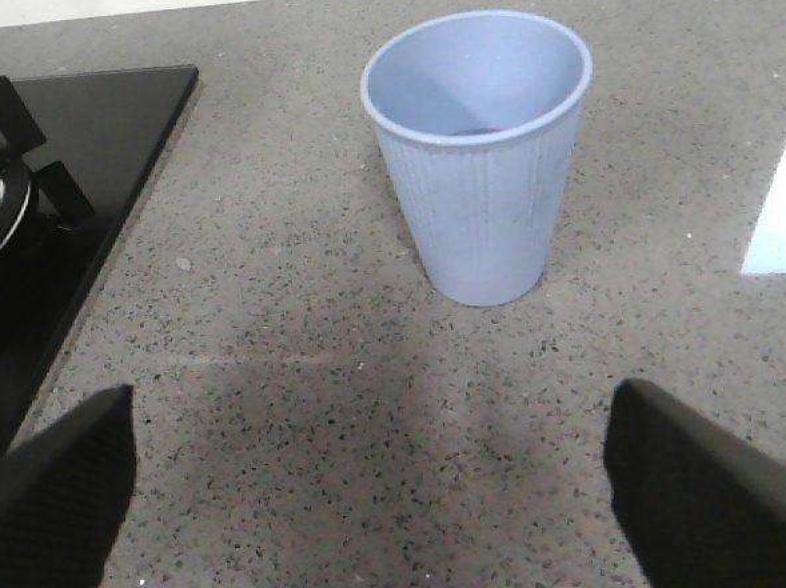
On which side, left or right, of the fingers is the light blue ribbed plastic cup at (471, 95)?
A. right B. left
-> A
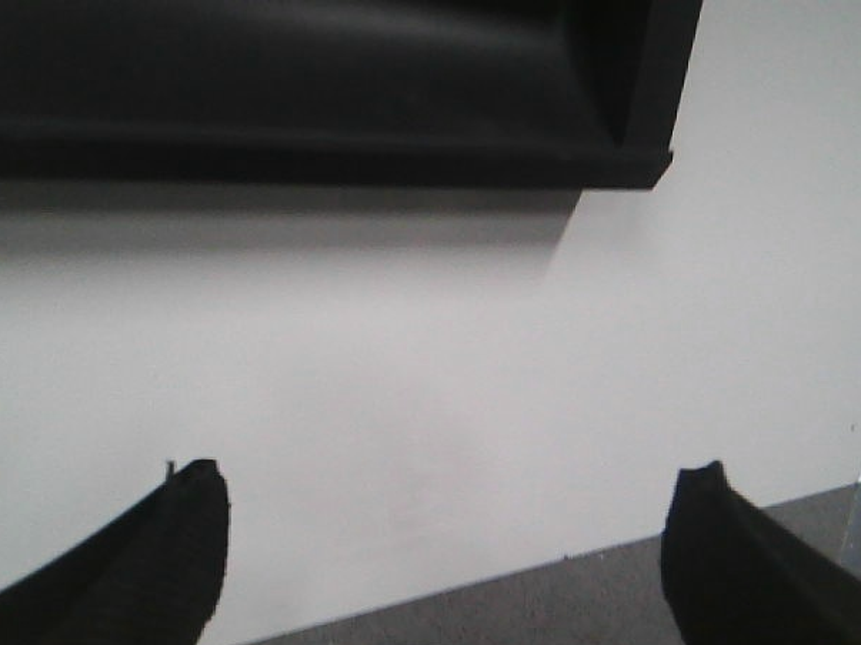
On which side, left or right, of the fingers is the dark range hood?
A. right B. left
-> A
